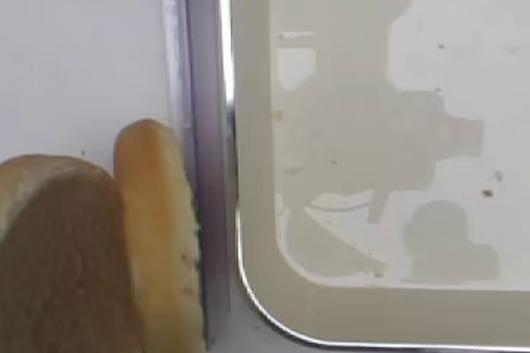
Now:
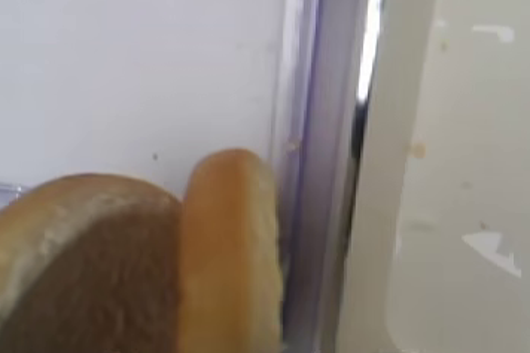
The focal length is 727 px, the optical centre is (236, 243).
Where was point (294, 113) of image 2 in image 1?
[184, 102]
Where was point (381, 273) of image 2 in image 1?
[268, 212]
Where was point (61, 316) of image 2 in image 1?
[36, 249]
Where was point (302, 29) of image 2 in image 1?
[180, 38]
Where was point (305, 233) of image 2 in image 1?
[207, 192]
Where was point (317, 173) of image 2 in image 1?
[209, 144]
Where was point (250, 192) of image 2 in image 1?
[159, 140]
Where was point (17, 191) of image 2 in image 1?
out of view
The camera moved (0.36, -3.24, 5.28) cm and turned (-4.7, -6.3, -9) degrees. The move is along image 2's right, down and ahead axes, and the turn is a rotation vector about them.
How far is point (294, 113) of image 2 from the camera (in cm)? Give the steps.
In image 1: (184, 102)
Lens distortion: small
Corrected for the turn = (184, 102) rotated by (4.7, 6.3, 9) degrees = (291, 39)
Shift in y = 39 − 113 = -74 px
Pixels from centre = 39 − 243 = -204 px
Depth = (focal length × move down − pixels from centre × move ahead) / shift = (727 × (-3.24) − (-204) × 5.28) / (-74) = (-2355.48 − (-1077.12)) / (-74) = -1278.36 / (-74) = 17.3 cm
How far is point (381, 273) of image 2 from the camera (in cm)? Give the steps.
In image 1: (268, 212)
Lens distortion: small
Corrected for the turn = (268, 212) rotated by (4.7, 6.3, 9) degrees = (358, 163)
Shift in y = 163 − 273 = -110 px
Pixels from centre = 163 − 243 = -80 px
Depth = (focal length × move down − pixels from centre × move ahead) / shift = (727 × (-3.24) − (-80) × 5.28) / (-110) = (-2355.48 − (-422.4)) / (-110) = -1933.08 / (-110) = 17.6 cm
